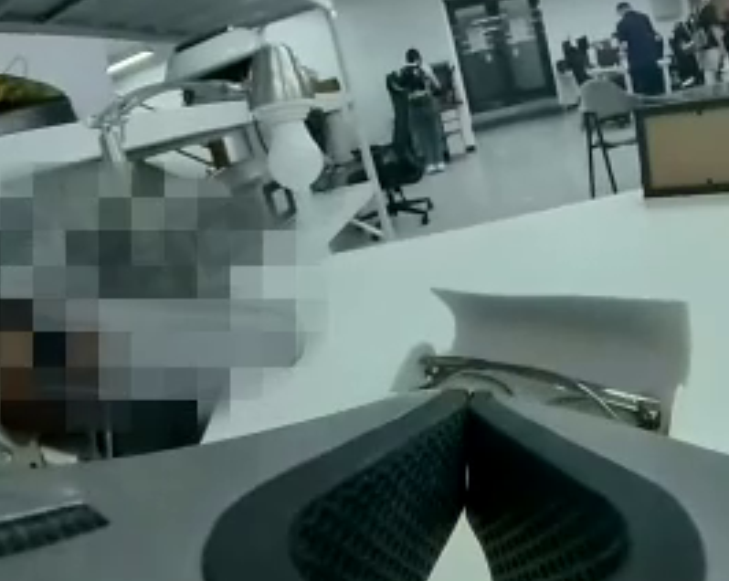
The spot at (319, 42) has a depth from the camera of 395.6 centimeters.
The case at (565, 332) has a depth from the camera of 21.6 centimeters.
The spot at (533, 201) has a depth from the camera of 264.0 centimeters.
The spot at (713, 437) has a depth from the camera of 15.6 centimeters.
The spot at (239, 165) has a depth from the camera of 125.4 centimeters.
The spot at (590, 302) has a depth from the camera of 19.2 centimeters.
